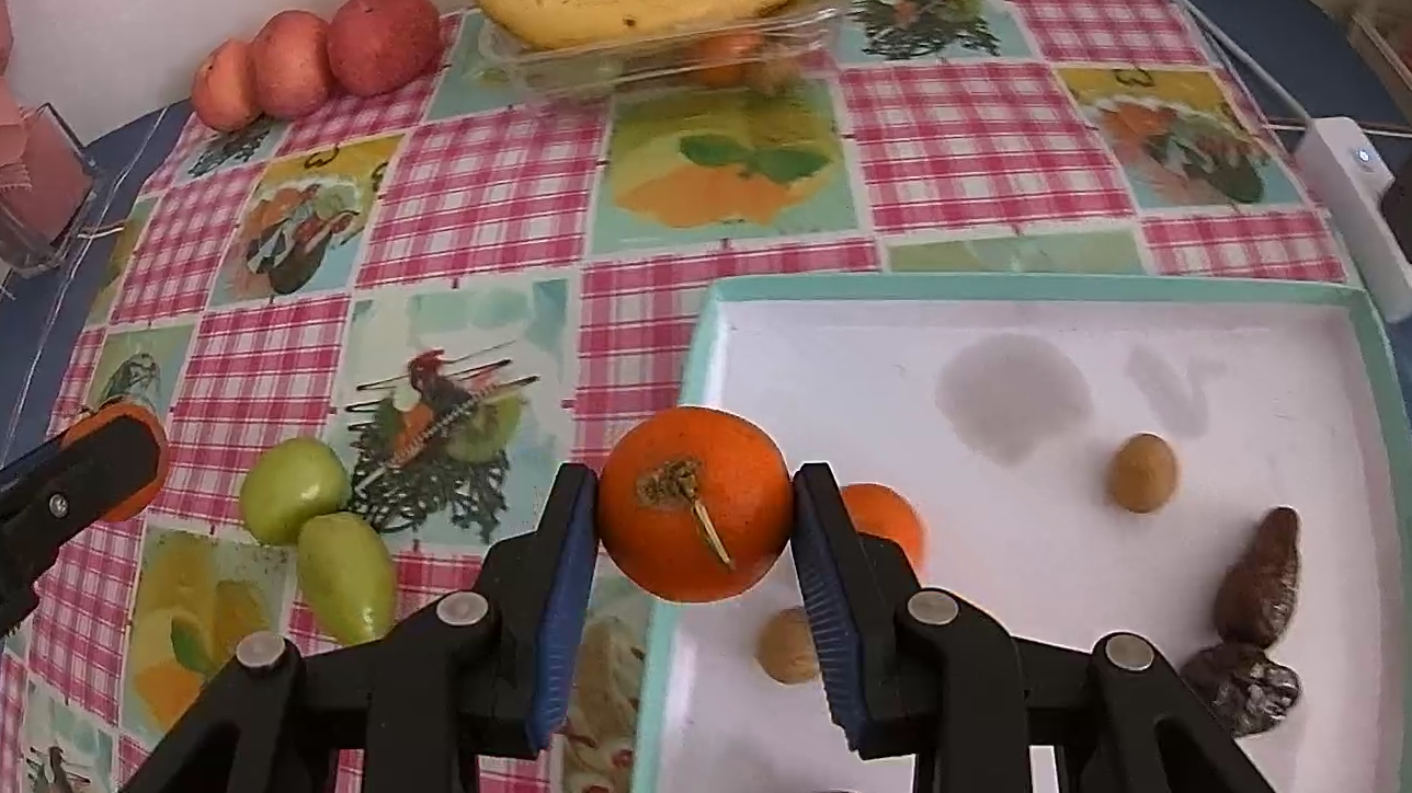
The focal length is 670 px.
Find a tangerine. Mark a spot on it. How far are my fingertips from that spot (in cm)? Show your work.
Where the fingertips would meet: pixel (693, 495), depth ≈ 12.9 cm
Tangerine: pixel (693, 489), depth ≈ 10.4 cm
Forward = object depth - fingertip depth = 10.4 - 12.9 = -2.5 cm
Right of the fingertips ≈ 0.0 cm
Down from the fingertips ≈ -0.8 cm
Distance = √(forward² + right² + down²) = √((-2.5)² + 0.0² + (-0.8)²) = 2.6 cm
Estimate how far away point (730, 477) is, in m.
0.11
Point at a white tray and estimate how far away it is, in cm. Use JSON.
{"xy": [833, 366], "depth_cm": 24.3}
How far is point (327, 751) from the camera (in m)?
0.06
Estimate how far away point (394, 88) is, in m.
0.40
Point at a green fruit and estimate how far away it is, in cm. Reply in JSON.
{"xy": [297, 479], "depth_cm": 22.5}
